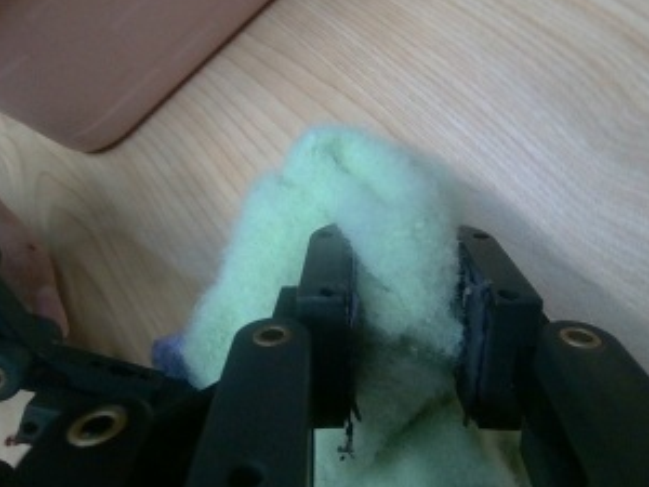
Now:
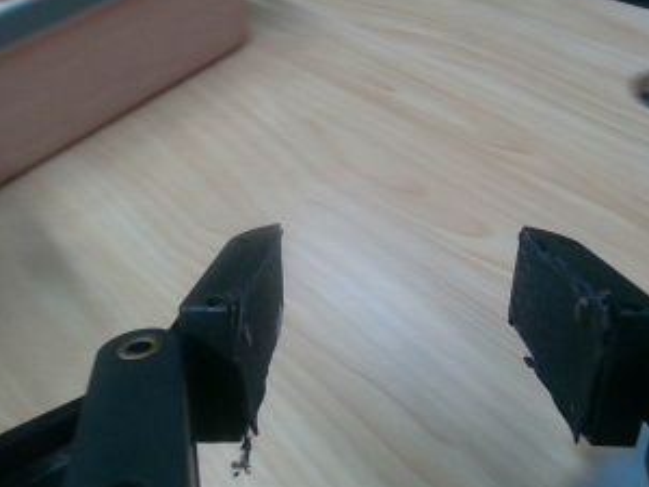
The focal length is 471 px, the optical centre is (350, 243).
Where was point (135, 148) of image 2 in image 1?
[311, 42]
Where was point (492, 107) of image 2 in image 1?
out of view
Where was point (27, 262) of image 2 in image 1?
[189, 241]
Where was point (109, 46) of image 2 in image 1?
out of view
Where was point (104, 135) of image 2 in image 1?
[264, 26]
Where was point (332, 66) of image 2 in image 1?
out of view
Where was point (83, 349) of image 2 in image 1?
hidden
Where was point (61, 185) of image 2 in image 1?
[217, 113]
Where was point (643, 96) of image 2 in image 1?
out of view
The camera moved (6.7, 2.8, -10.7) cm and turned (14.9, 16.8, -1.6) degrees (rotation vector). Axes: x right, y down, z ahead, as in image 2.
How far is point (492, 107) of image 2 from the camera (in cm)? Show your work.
In image 1: out of view, so can't triangulate
Depth by eye ~ 29.2 cm
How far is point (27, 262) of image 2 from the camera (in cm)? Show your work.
In image 1: (189, 241)
Lens distortion: small
Corrected for the turn = (189, 241) rotated by (-14.9, -16.8, 1.6) degrees = (0, 370)
Parallax in y = 370 - 262 = 108 px
Pixels from centre = 370 - 243 = 127 px
Depth = (focal length * move down - pixels from centre * move ahead) / parallax = (471 * 2.8 - 127 * (-10.7)) / 108 = (1318.8 - (-1358.9)) / 108 = 2677.7 / 108 = 24.8 cm
